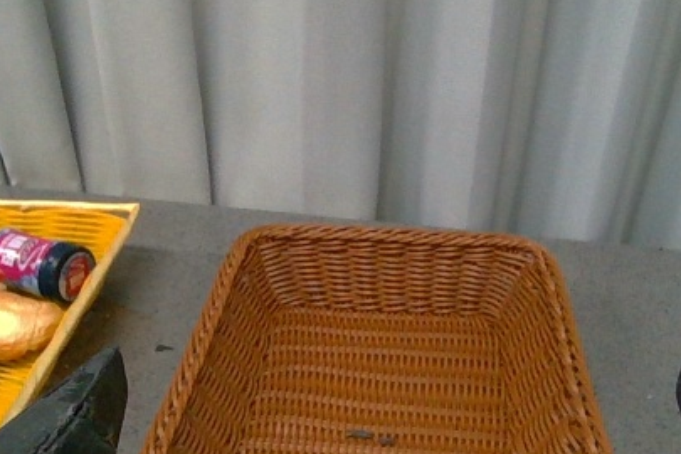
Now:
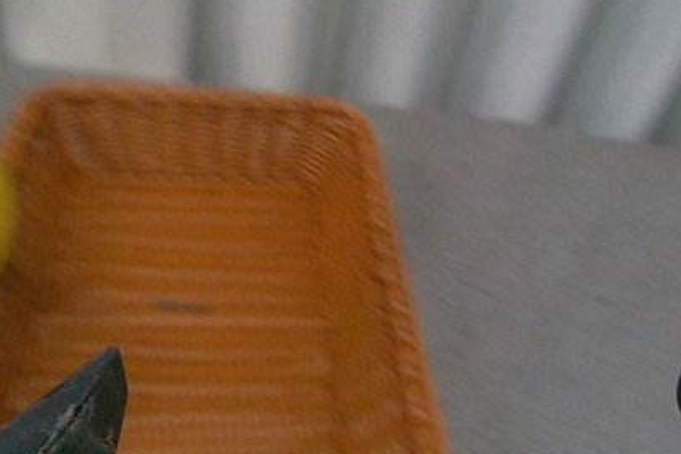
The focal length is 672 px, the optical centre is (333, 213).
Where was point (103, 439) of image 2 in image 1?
on the gripper
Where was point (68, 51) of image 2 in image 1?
[269, 195]
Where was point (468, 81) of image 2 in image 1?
[656, 213]
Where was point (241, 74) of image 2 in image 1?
[423, 212]
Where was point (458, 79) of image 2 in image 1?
[644, 211]
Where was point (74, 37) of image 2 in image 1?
[275, 183]
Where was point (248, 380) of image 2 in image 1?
out of view
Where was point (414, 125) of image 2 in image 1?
[599, 258]
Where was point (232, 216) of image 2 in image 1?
[418, 348]
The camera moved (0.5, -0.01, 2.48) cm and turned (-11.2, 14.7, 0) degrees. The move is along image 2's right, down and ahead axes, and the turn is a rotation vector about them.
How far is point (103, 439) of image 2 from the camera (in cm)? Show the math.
Same point in image 1: it moves with the camera, so can't triangulate
Estimated depth ≈ 9.0 cm
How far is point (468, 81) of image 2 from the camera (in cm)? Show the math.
Same point in image 1: (656, 213)
Lens distortion: small
Corrected for the turn = (656, 213) rotated by (11.2, -14.7, 0) degrees = (467, 85)
Shift in y = 85 − 81 = 4 px, too small to triangulate
Estimated depth ≈ 67.4 cm
